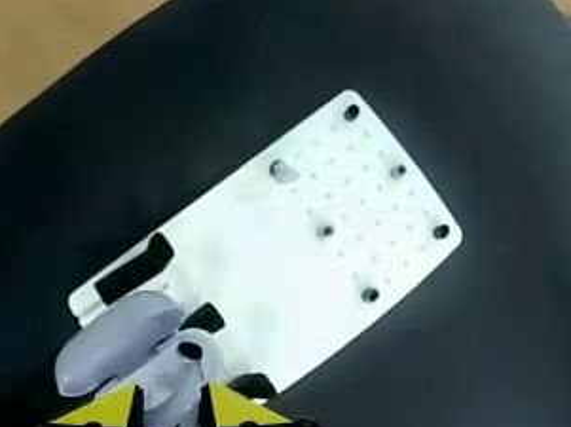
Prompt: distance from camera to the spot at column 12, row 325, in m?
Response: 0.282 m.

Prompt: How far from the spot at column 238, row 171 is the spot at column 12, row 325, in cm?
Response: 23.9 cm

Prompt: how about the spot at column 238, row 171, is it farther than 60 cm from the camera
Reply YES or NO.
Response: NO

